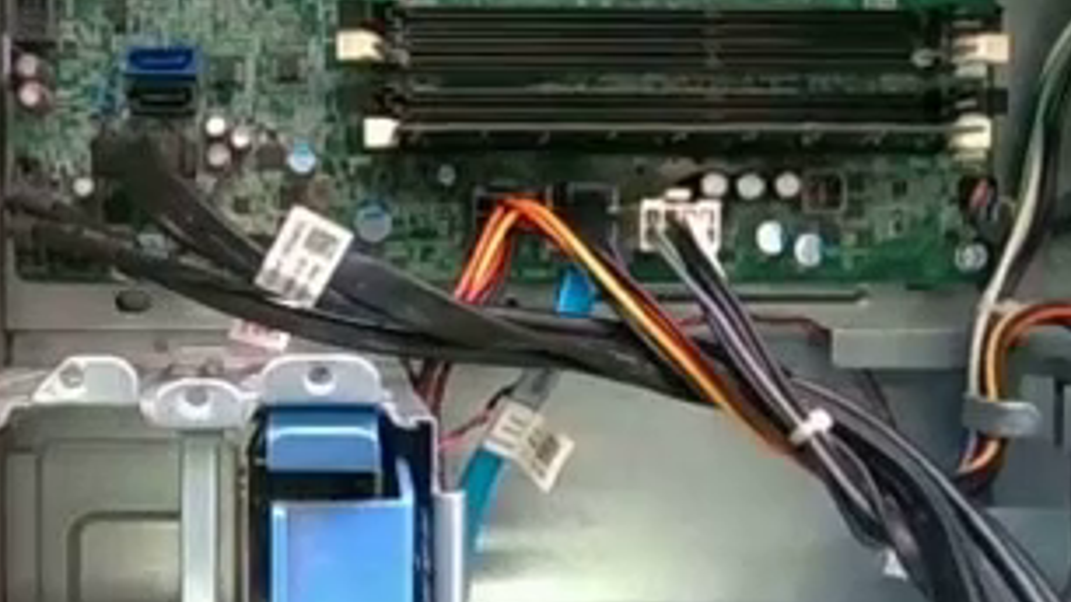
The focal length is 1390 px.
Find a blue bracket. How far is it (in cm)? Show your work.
Position in the image: (341, 551)
Opposite edges: (267, 546), (414, 546)
Apparent span = 414 - 267 = 147 px
Real span ~ 2.2 cm
Depth = focal length * real span / apparent span = 1390 * 2.2 / 147 = 20.8 cm
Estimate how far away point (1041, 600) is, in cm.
26.6
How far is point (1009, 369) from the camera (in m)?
0.332
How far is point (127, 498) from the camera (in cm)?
36.0
